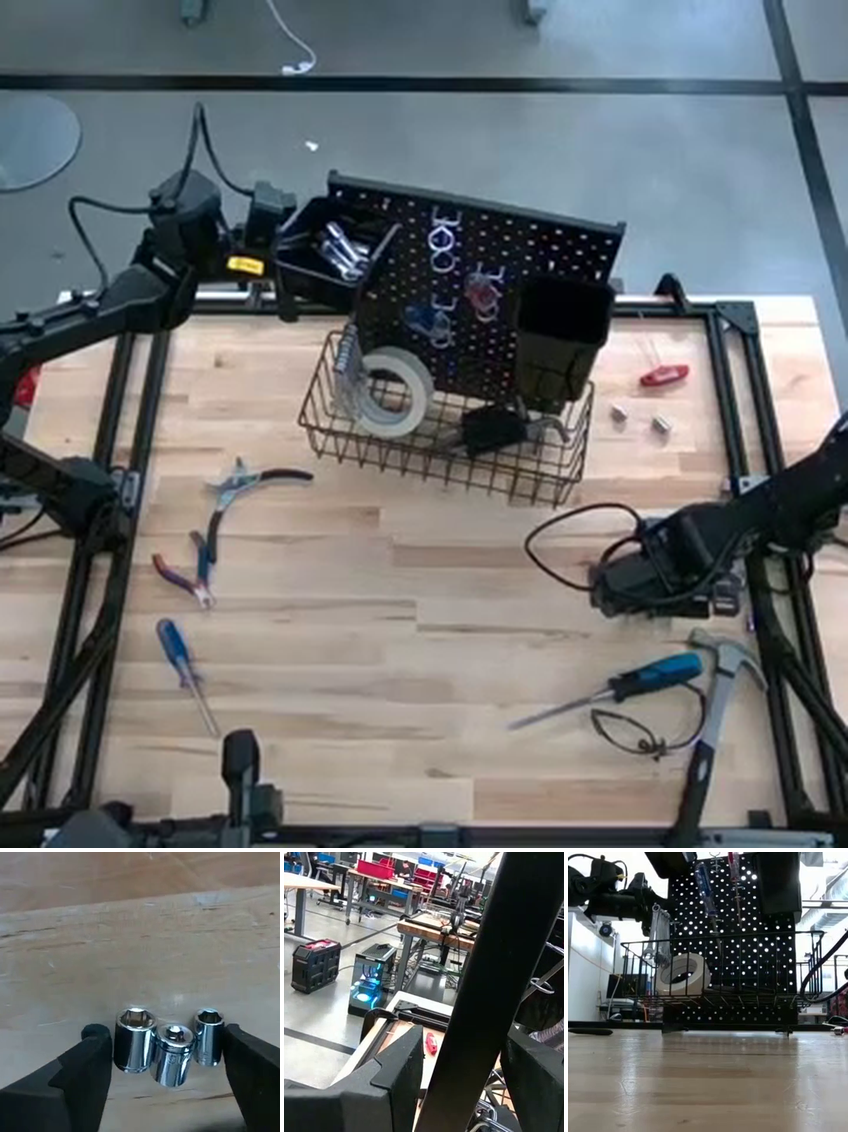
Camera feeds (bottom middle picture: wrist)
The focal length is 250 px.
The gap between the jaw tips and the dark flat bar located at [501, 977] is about 38 mm.
